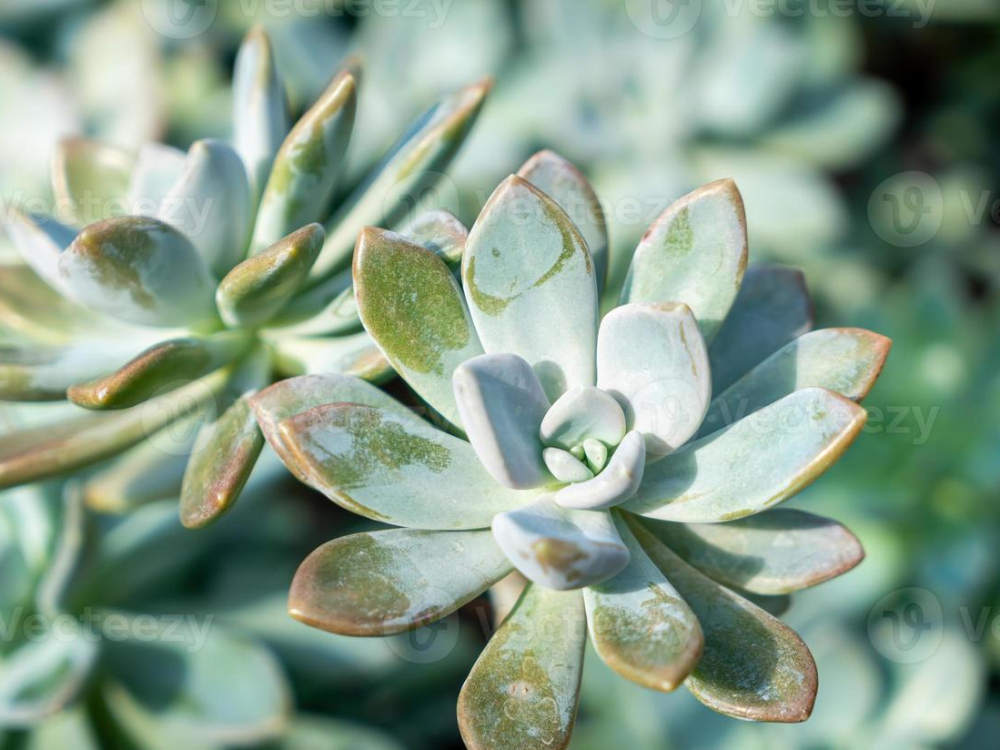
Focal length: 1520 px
<question>Range to the green leaf at (68, 443)? No need to be exact.</question>
<answer>242mm</answer>
<question>The succulent rosette at (584, 458) — depth? No need to be exact.</question>
<answer>234mm</answer>
